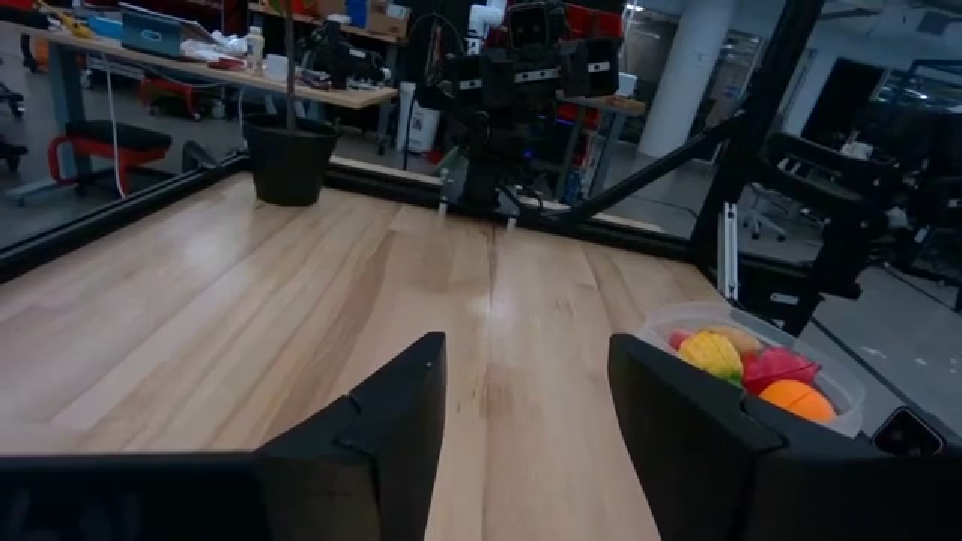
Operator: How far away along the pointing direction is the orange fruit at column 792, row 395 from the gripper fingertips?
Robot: Looks like 235 mm.
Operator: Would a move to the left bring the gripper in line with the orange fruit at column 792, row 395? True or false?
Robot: False.
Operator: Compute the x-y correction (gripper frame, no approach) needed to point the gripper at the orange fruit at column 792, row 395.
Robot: Go 236 mm right and 167 mm down.
